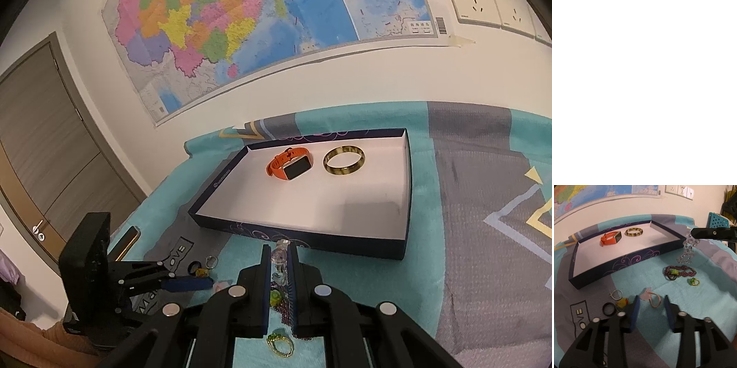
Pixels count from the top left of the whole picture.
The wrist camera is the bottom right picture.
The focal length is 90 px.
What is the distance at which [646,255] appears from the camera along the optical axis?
0.588 feet

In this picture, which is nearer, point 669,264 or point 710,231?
point 710,231

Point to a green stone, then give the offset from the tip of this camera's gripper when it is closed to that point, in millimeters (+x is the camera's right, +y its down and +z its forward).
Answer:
[677,273], offset (52, -40, 24)

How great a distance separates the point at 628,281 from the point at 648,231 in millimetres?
221

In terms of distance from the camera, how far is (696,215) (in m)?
0.466

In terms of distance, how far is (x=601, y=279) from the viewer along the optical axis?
153mm

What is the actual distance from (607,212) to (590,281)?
12.04 inches

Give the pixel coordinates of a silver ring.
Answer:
(616, 294)

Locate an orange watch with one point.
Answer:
(609, 239)

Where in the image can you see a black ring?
[608,309]

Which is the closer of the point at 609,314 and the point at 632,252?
the point at 609,314

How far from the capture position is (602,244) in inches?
8.47

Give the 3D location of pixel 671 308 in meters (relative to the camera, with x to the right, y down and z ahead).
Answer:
(0.029, 0.035, 0.088)

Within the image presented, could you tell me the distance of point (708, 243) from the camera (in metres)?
0.272

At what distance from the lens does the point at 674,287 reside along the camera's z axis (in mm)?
145

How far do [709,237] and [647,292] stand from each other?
135 millimetres

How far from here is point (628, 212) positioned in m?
0.304

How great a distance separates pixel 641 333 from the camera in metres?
0.098

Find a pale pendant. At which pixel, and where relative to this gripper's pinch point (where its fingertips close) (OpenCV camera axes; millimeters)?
[650, 297], offset (0, 0, 3)

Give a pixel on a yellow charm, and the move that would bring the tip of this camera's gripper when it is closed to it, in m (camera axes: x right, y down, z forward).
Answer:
(622, 303), offset (-0.041, 0.004, -0.015)

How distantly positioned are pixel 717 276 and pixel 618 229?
0.340m

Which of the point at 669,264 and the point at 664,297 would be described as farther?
the point at 669,264

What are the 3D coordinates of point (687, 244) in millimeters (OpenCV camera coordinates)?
(72, -56, 130)
